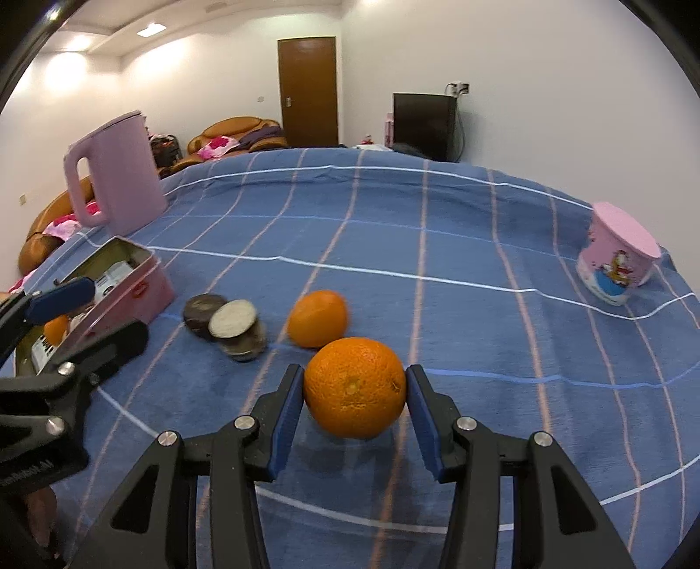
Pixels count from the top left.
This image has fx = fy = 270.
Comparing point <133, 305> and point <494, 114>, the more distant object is point <494, 114>.
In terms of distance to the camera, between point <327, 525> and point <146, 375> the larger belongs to point <146, 375>.
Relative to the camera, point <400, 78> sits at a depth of 167.7cm.
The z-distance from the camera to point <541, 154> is 80.5cm.
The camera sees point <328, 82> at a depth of 308.0cm.
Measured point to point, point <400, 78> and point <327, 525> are 258.8cm apart.
